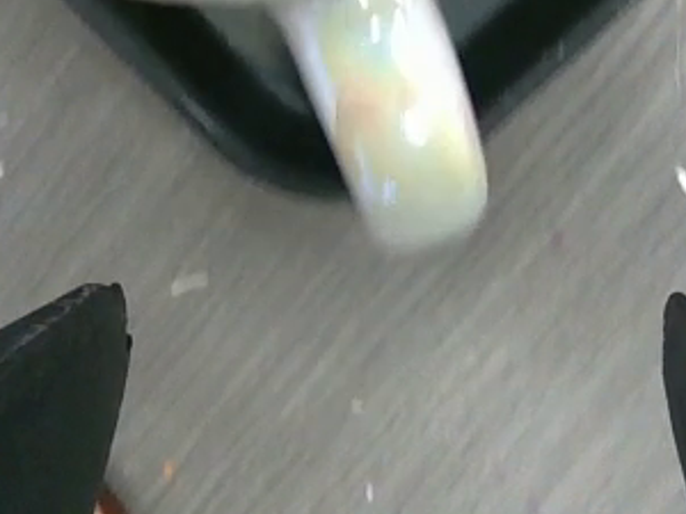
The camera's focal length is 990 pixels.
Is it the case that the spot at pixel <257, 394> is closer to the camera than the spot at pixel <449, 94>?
no
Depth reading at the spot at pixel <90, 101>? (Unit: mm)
231mm
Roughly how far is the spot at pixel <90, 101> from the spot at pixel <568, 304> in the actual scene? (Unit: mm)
126mm
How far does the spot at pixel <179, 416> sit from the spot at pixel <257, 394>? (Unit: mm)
20mm
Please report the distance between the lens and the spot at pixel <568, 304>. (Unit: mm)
247mm
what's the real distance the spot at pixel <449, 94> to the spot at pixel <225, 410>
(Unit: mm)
143mm
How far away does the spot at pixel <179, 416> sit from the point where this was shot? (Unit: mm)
250mm
